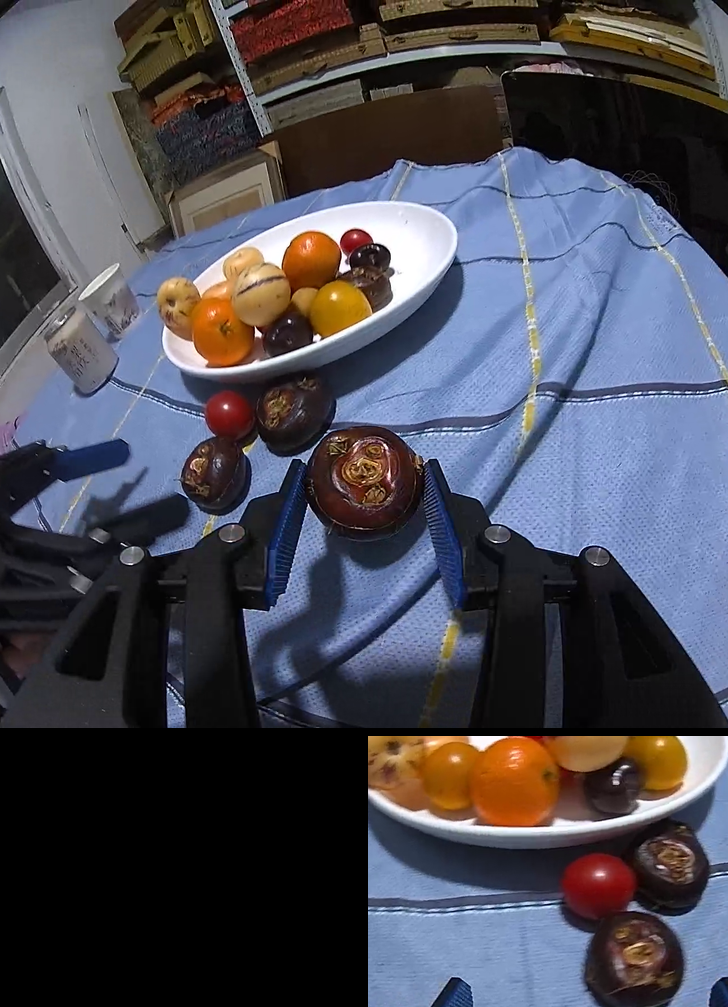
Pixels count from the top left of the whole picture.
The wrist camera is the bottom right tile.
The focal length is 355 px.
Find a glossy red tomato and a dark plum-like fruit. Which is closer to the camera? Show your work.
Glossy red tomato: pixel (598, 884), depth ≈ 14.6 cm
Dark plum-like fruit: pixel (613, 788), depth ≈ 17.3 cm
Depths: 14.6 < 17.3
Closer to the camera: glossy red tomato
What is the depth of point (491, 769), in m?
0.149
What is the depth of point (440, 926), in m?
0.155
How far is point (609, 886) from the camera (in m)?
0.147
